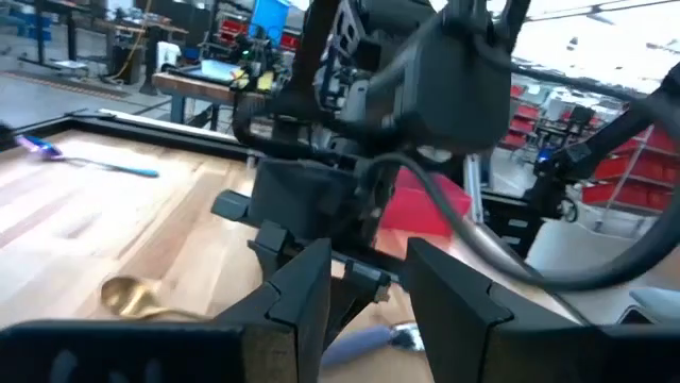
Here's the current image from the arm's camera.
**Question:** From the camera's view, does putting your hand on the left side of the gold spoon at (129, 298) and pushing move the gold spoon at (129, 298) toward the lavender handle at (369, 339)?
**Answer:** yes

**Question:** Before grasping, the arm should get the gold spoon at (129, 298) into the image centre. Should the camera yaw left or right?
**Answer:** left

